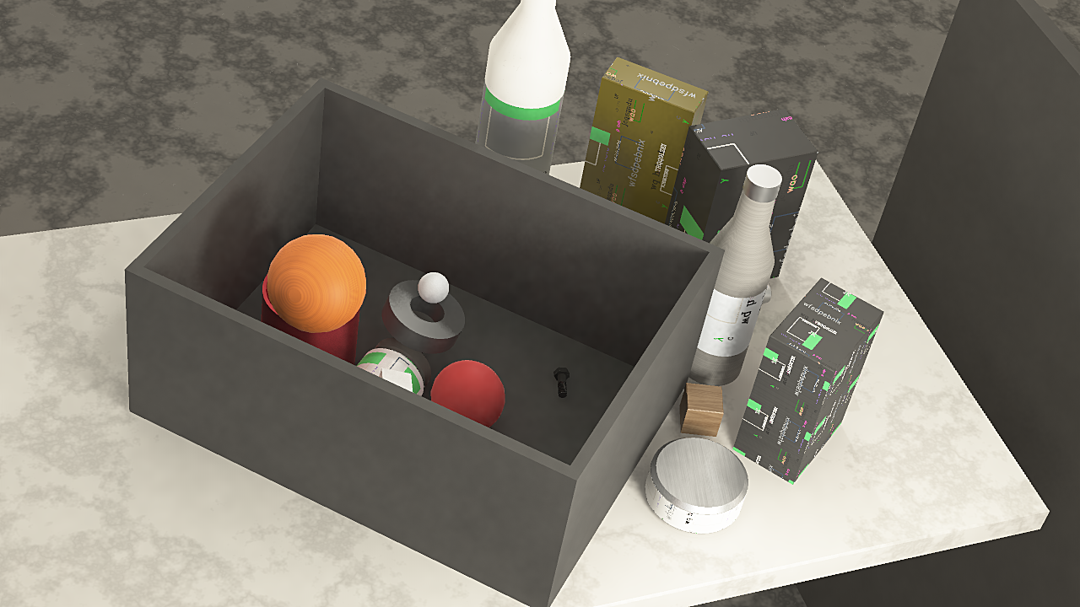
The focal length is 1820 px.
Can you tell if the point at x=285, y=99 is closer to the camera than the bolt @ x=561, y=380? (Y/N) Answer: N
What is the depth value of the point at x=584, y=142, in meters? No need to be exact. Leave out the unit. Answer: 3.1
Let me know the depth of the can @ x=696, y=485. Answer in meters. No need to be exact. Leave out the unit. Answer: 1.5
